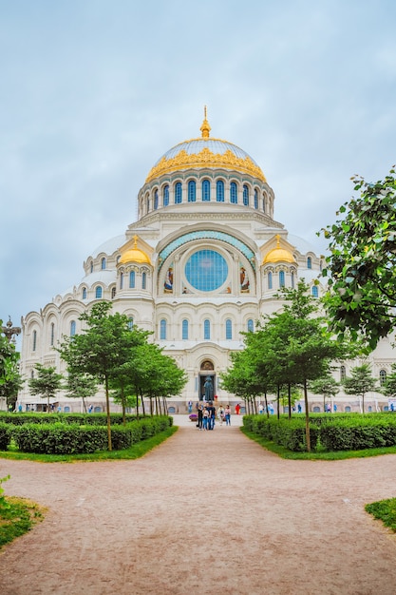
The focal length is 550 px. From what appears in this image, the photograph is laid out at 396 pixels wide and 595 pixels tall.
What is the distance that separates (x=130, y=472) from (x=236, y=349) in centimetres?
3854

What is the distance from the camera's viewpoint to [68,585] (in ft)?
19.8

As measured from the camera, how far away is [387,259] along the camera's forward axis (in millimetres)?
6438

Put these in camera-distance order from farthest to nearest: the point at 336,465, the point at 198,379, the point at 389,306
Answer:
the point at 198,379, the point at 336,465, the point at 389,306

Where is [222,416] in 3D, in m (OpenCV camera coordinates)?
(1.86, 8.99, 41.59)

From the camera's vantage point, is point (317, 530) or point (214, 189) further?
point (214, 189)

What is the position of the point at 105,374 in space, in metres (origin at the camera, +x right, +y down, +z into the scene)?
(-3.28, 2.72, 19.61)

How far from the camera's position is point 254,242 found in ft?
189

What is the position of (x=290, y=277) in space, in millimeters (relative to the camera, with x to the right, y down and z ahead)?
(9115, -2020, 54562)

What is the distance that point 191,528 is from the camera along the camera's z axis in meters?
8.27

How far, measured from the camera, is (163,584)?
19.9 ft

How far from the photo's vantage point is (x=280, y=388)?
28375 mm

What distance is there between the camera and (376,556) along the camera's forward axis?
275 inches

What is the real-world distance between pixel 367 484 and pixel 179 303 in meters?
43.8

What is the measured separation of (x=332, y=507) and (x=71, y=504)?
475 cm

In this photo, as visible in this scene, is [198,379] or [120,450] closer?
[120,450]

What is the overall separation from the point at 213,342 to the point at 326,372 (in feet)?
108

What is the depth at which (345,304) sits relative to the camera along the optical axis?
6480 millimetres

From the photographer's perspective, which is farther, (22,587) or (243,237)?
(243,237)

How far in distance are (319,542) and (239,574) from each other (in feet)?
5.70

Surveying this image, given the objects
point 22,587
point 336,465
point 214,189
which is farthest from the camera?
point 214,189

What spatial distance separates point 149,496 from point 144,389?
18.9m

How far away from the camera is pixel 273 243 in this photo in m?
58.0
